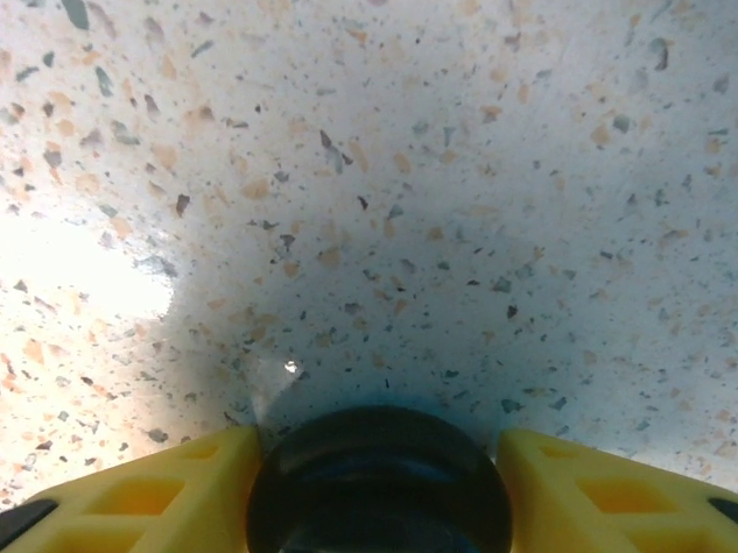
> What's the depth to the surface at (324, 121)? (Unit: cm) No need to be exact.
around 7cm
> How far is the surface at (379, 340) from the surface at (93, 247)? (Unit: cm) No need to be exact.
around 5cm
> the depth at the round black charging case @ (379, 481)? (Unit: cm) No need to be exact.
around 7cm
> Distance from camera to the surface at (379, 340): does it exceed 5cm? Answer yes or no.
yes
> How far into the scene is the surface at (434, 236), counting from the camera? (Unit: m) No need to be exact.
around 0.08m
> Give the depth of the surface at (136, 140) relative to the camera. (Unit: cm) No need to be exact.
around 7cm
